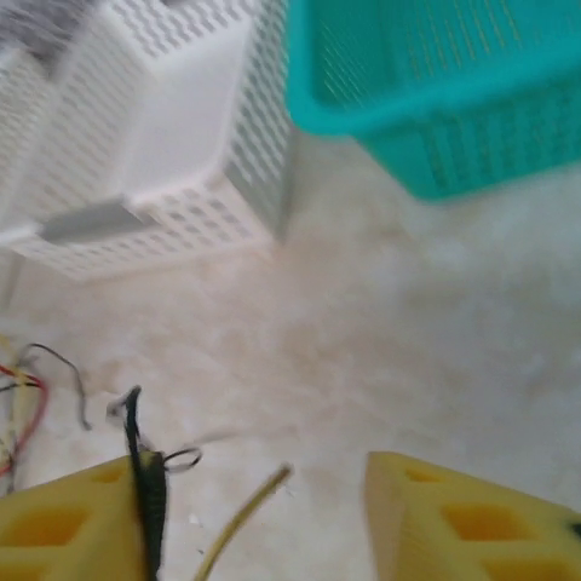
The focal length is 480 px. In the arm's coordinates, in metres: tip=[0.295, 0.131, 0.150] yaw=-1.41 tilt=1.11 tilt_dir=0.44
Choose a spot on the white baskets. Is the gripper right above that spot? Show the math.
White baskets: at (141, 157)
Spot straight below the gripper: (424, 546)
Error right in the image ≈ -0.195 m
Error up in the image ≈ 0.334 m
Image right, in the arm's axes = (cos(yaw), sin(yaw)) = (cos(-1.41), sin(-1.41)) = (0.160, -0.987)
Image up, in the arm's axes = (-sin(yaw), cos(yaw)) = (0.987, 0.160)
Move = error right * image right + error up * image up = -0.195 * (0.160, -0.987) + 0.334 * (0.987, 0.160) = (0.298, 0.246) m
Goal = tip + move = (0.295, 0.131) + (0.298, 0.246) = (0.593, 0.377) m
Length of the move = sqrt(0.298^2 + 0.246^2) = 0.386 m
Lined up (within 0.02 m)? 0.386 >= 0.02, so no
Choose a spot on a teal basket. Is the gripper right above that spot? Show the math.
Teal basket: at (455, 97)
Spot straight below the gripper: (424, 546)
Error right in the image ≈ 0.059 m
Error up in the image ≈ 0.126 m
Image right, in the arm's axes = (cos(yaw), sin(yaw)) = (cos(-1.41), sin(-1.41)) = (0.160, -0.987)
Image up, in the arm's axes = (-sin(yaw), cos(yaw)) = (0.987, 0.160)
Move = error right * image right + error up * image up = 0.059 * (0.160, -0.987) + 0.126 * (0.987, 0.160) = (0.134, -0.038) m
Goal = tip + move = (0.295, 0.131) + (0.134, -0.038) = (0.429, 0.093) m
Length of the move = sqrt(0.134^2 + (-0.038)^2) = 0.139 m
Lined up (within 0.02 m)? 0.139 >= 0.02, so no
